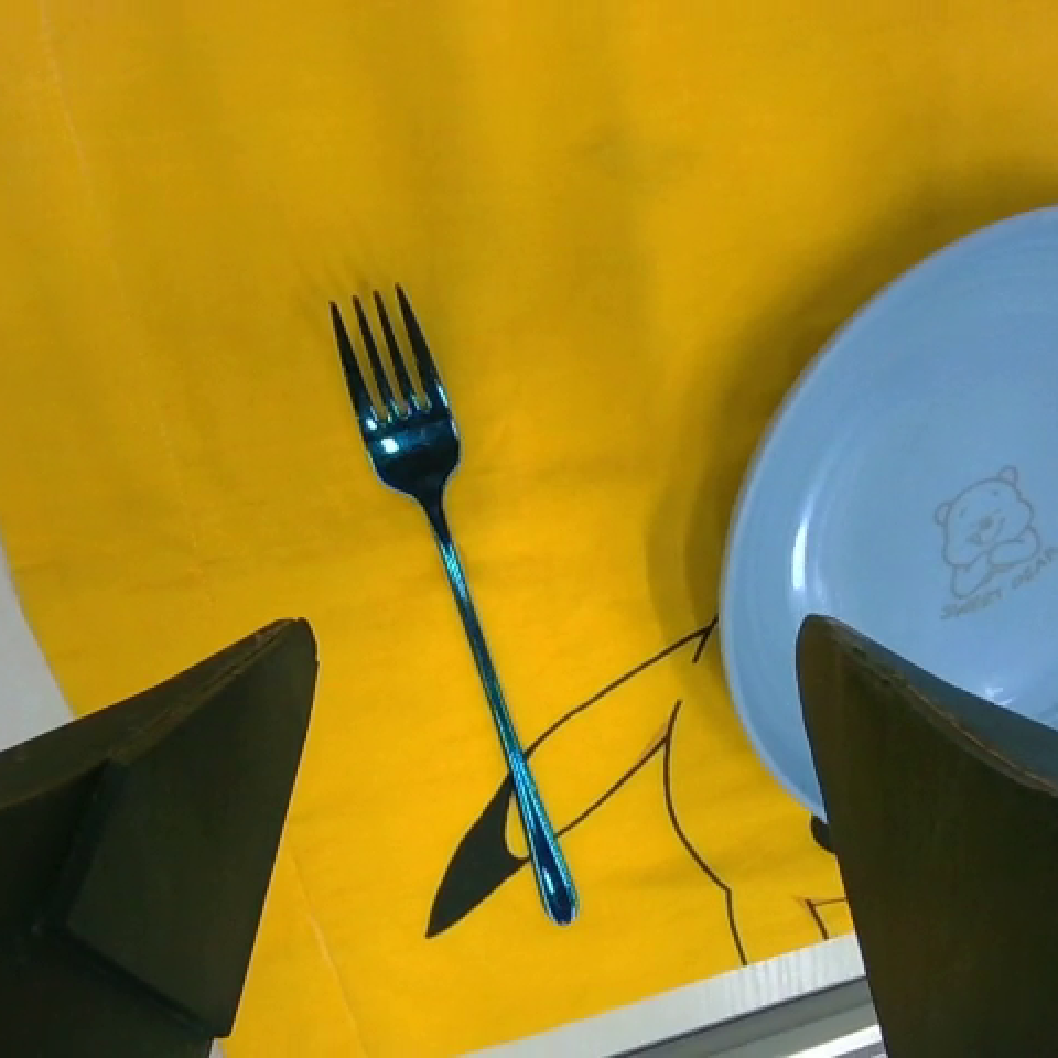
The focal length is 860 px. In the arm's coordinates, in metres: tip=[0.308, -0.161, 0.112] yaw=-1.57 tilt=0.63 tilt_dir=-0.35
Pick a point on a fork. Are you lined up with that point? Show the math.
Fork: at (411, 428)
Spot straight below the gripper: (474, 511)
Offset right in the picture ≈ -0.017 m
Offset up in the picture ≈ 0.024 m
Picture right, in the arm's axes = (cos(yaw), sin(yaw)) = (cos(-1.57), sin(-1.57)) = (0.001, -1.000)
Picture up, in the arm's axes = (-sin(yaw), cos(yaw)) = (1.000, 0.001)
Move = offset right × picture right + offset up × picture up = -0.017 × (0.001, -1.000) + 0.024 × (1.000, 0.001) = (0.024, 0.017) m
New position = tip + move = (0.308, -0.161) + (0.024, 0.017) = (0.332, -0.144) m
Length of the move = √(0.024² + 0.017²) = 0.029 m
Lined up (within 0.02 m)? 0.029 ≥ 0.02, so no
